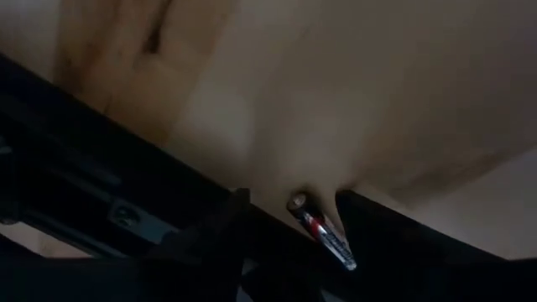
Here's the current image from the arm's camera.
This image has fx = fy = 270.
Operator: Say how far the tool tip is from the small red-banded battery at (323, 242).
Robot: 2.1 centimetres
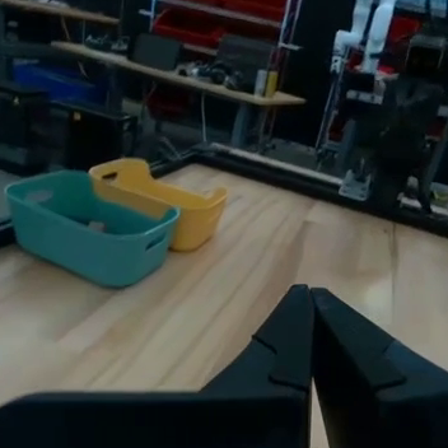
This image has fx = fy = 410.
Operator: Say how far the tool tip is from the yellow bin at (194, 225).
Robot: 36.7 centimetres
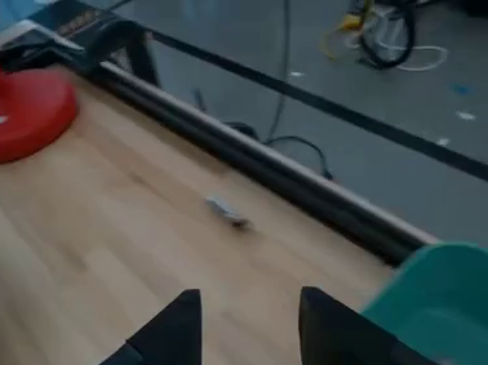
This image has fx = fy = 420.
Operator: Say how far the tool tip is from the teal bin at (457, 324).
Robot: 21.6 centimetres
